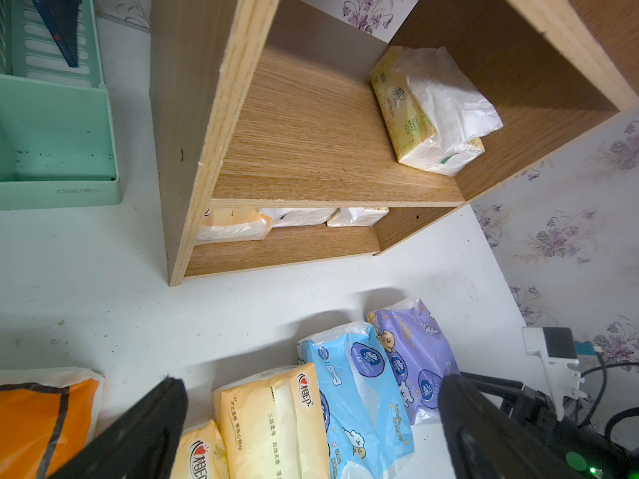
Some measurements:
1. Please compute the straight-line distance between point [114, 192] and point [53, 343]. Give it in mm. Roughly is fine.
138
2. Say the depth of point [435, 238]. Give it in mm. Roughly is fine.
587
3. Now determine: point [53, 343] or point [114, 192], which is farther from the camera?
point [114, 192]
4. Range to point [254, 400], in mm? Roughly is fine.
243
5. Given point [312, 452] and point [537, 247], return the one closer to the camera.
point [312, 452]
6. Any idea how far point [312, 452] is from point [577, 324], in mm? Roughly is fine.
716
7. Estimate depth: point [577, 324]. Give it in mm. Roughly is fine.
633
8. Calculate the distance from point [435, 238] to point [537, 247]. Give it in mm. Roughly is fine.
318
